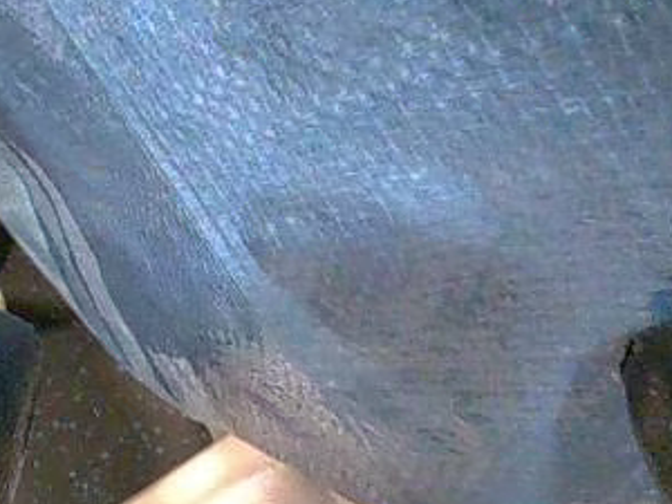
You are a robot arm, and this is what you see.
Need depth of point (453, 86) from the camera. I need it in m. Leave out the unit.
=> 0.094
What's nearer the camera in this picture, point (321, 337) or point (263, 198)?
=> point (263, 198)
How far into the scene is point (249, 148), counting from the camera? I need it in m. Leave out the unit.
=> 0.128
distance camera point (379, 220)
I need it in m. Leave out the unit.
=> 0.119
Distance of point (124, 34) from the lens? I need it in m. Leave out the unit.
=> 0.130
From the camera, how far is point (276, 258)? I need it in m. Leave out the unit.
=> 0.147
